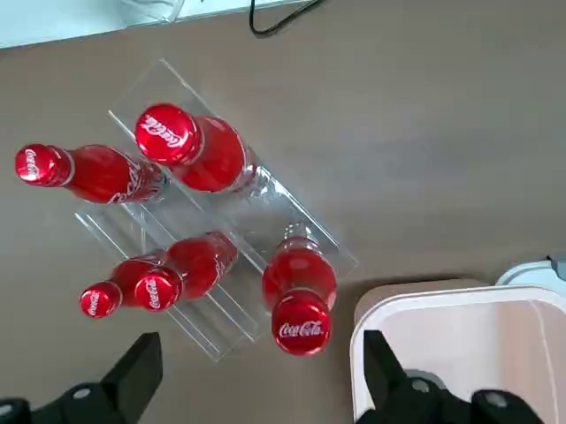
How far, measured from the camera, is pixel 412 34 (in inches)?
18.02

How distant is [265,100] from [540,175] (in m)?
0.388

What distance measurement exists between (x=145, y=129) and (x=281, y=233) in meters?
0.336

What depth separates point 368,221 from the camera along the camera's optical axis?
18.68 inches

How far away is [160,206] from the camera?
483mm

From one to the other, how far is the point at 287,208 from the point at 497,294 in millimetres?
265

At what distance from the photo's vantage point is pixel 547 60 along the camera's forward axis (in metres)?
0.451

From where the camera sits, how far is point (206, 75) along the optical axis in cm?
47.4

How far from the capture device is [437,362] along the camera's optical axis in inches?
18.87

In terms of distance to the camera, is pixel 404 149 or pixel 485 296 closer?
pixel 485 296

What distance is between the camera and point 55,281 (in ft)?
1.641

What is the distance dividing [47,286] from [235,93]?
0.395m

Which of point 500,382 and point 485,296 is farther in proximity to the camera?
point 500,382

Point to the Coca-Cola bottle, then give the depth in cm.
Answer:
(299, 295), 16.5 cm

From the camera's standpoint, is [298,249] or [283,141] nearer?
[298,249]

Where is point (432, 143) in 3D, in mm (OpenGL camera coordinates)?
(201, 95, -464)

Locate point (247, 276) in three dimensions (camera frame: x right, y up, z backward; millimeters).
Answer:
(-52, -90, -487)

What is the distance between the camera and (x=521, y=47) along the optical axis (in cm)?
45.2
